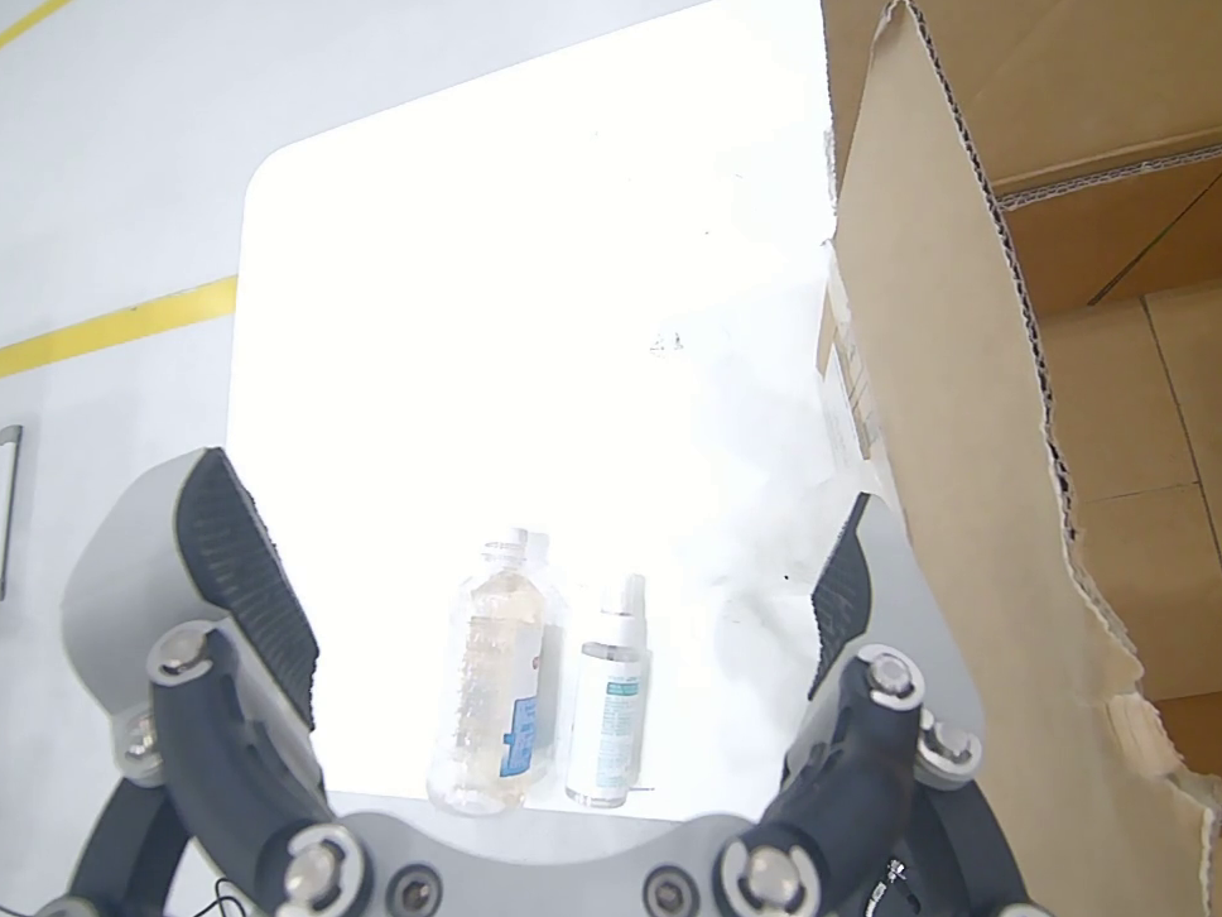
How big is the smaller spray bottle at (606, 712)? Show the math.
Physical span ≈ 13.9 cm
Edges: (597, 807), (621, 577)
Span in pixels = sqrt((621 - 597)^2 + (807 - 577)^2) = 231 px
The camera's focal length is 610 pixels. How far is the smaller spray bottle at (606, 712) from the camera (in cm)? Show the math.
Depth = focal length * physical span / span in pixels = 610 * 13.9 / 231 = 36.7 cm
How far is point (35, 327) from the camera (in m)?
1.64
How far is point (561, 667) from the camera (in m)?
0.40
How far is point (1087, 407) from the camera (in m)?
0.33
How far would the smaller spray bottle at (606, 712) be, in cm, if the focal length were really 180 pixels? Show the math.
Depth = focal length * physical span / span in pixels = 180 * 13.9 / 231 = 10.8 cm
